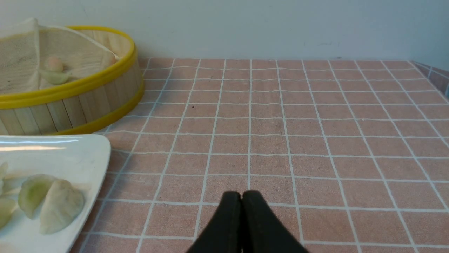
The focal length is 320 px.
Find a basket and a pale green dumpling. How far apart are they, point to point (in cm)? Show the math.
Basket: pixel (74, 108), depth ≈ 39.7 cm
Pale green dumpling: pixel (36, 185), depth ≈ 31.6 cm
Offset in the image plane ≈ 8.2 cm
Depth offset = 39.7 - 31.6 = 8.1 cm
Straight-line distance = √(offset in the image plane² + depth offset²) = √(8.2² + 8.1²) = 11.5 cm
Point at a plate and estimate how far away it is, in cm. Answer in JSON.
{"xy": [69, 156], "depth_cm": 37.1}
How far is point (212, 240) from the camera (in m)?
0.082
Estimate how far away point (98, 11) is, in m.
0.577
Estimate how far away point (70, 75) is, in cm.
48.9
